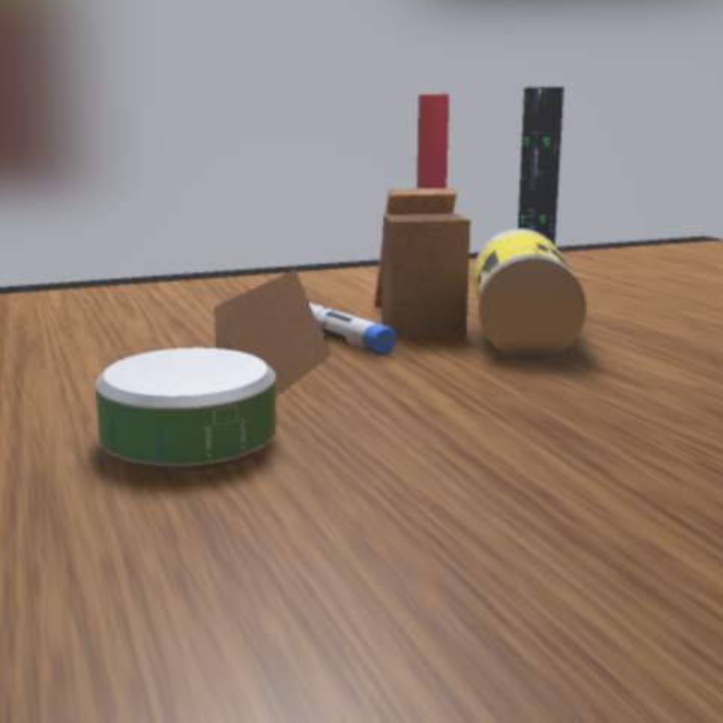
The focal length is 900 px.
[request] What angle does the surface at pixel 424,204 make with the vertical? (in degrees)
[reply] 35
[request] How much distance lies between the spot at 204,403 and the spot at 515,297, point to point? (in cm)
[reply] 24
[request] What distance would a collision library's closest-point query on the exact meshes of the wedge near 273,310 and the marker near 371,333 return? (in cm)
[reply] 2
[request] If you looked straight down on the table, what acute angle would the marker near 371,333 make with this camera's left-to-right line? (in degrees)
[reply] 53
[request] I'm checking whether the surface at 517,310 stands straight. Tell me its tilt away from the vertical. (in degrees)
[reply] 0
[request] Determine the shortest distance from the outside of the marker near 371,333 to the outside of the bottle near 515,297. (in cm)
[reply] 5
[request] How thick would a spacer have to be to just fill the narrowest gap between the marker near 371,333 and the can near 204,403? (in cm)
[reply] 13
